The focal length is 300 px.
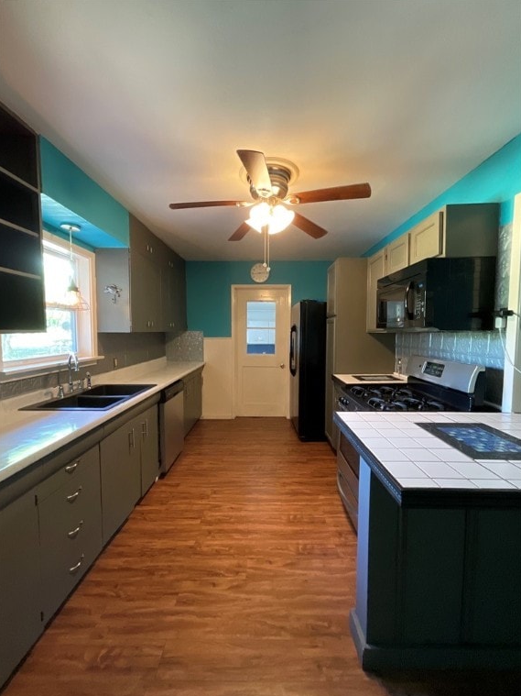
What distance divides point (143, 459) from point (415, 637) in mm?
2013

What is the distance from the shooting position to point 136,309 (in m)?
3.03

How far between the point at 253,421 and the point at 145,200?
10.8 ft

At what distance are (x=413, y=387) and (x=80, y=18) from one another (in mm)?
2885

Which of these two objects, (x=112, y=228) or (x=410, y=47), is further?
(x=112, y=228)

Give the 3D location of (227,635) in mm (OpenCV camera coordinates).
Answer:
(-151, 1313, 1376)

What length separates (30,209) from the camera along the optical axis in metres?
1.62

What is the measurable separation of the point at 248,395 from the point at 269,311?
140 centimetres

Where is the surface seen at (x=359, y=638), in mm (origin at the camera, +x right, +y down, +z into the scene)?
(423, 1242, 1288)

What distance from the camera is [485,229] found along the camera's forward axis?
5.98 feet

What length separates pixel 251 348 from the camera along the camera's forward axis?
487cm

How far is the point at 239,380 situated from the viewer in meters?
4.90

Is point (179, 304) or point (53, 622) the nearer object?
point (53, 622)

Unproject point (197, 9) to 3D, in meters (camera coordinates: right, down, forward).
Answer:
(-0.21, -1.14, 1.03)

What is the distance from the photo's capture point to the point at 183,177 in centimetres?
213

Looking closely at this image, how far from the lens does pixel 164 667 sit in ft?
4.09

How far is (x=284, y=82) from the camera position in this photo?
4.36ft

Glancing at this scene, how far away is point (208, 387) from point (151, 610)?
3.37m

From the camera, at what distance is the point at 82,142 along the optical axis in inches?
68.6

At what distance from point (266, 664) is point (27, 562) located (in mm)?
1078

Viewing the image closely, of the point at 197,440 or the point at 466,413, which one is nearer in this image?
the point at 466,413

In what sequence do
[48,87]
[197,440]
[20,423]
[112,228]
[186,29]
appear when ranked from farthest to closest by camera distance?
[197,440] → [112,228] → [20,423] → [48,87] → [186,29]

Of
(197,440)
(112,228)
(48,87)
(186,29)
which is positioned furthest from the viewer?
(197,440)
